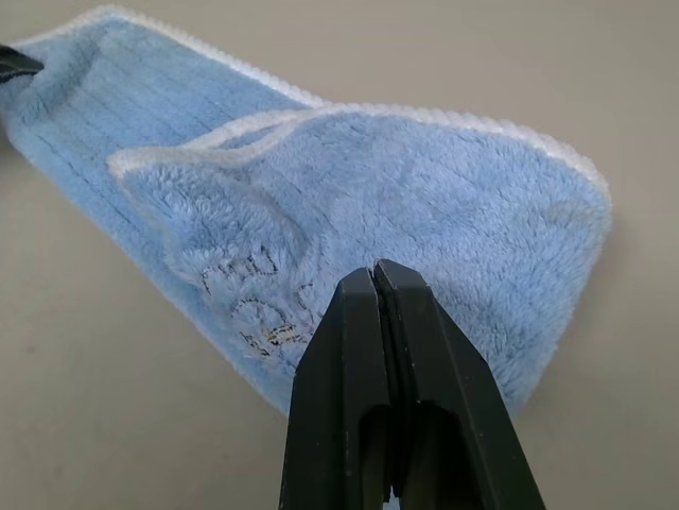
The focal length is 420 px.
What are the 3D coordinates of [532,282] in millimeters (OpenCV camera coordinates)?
(47, 6, 100)

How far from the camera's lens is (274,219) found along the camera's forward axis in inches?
4.46

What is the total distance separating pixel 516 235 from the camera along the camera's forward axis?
0.348ft

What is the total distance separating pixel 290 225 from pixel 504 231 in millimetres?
57

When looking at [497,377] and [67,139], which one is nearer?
[497,377]

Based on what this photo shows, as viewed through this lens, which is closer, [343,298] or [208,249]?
[343,298]

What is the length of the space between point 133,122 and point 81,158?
26 mm

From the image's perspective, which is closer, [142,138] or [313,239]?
[313,239]

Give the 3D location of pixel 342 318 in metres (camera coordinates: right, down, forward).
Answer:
(0.001, 0.011, 0.071)

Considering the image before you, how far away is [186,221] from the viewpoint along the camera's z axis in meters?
0.103

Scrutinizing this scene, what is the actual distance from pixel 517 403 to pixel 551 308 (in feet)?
0.077

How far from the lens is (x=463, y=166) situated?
0.121 meters

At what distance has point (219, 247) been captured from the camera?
106 millimetres

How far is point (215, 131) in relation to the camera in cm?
16.2

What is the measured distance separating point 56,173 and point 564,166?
0.628 feet

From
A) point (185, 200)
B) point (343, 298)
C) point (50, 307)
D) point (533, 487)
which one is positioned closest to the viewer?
point (533, 487)

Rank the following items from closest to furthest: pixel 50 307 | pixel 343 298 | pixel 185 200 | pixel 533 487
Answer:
pixel 533 487 → pixel 343 298 → pixel 185 200 → pixel 50 307

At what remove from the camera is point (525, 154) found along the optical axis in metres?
0.116

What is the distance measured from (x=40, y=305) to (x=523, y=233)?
16.8 cm

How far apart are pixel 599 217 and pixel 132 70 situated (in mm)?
210

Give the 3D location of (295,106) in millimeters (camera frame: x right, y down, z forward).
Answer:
(-16, -61, 171)

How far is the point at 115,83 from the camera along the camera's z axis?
7.82 inches

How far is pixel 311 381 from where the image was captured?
63mm
